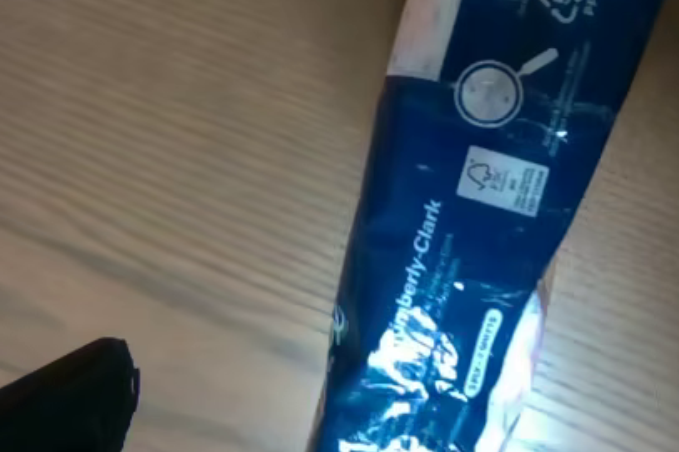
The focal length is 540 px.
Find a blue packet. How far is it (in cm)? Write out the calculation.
Pixel: (502, 179)
Edge pixels: (373, 137), (579, 202)
Size in the image = √((579 - 373)² + (202 - 137)²) = 216 px
True size ≈ 5.9 cm
Distance = focal length × true size / size in the image = 540 × 5.9 / 216 = 14.8 cm
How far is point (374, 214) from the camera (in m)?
0.15
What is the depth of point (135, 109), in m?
0.24
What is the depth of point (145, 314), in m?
0.25
